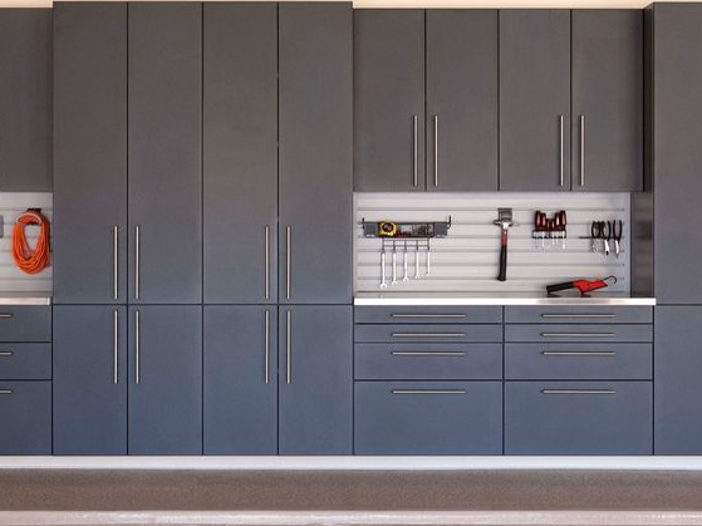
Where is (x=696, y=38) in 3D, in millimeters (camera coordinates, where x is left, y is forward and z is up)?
(-1895, 5725, 1235)

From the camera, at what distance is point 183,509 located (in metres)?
5.12

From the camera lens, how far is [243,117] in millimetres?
5685

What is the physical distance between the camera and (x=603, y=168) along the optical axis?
5.85m

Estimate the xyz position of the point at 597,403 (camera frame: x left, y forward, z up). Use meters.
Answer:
(-1.35, 5.75, -0.77)

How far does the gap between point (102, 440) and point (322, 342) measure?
132 centimetres

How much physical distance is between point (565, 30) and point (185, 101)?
2154 mm

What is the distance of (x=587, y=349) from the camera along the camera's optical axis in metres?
5.76

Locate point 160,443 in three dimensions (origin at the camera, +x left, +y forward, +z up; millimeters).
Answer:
(1046, 5699, -989)

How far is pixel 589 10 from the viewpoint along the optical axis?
584 centimetres

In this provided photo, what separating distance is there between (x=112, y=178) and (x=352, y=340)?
1584 mm

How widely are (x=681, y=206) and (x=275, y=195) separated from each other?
7.32ft

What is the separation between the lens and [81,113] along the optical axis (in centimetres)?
566

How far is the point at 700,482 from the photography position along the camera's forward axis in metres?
5.73

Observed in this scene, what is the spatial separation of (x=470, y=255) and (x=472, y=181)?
578 mm

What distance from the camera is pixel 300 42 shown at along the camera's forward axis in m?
5.68

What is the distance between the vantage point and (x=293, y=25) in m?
5.69

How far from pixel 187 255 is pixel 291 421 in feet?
3.51
